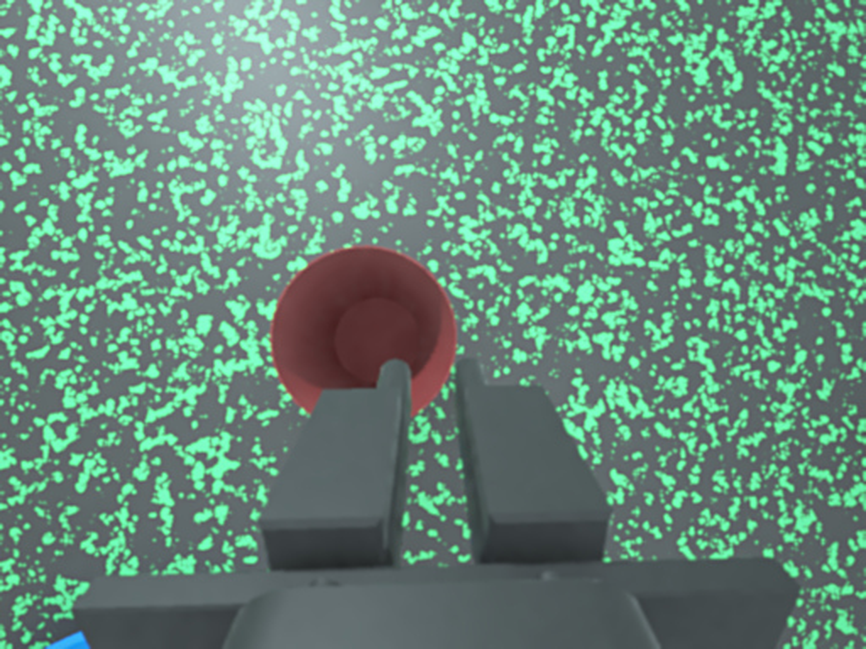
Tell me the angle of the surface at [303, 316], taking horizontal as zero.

Roughly 77°

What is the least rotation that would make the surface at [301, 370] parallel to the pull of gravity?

Roughly 12°

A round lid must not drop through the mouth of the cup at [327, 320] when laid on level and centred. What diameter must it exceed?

Roughly 9.5cm

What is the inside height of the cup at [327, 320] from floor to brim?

Roughly 7.6cm

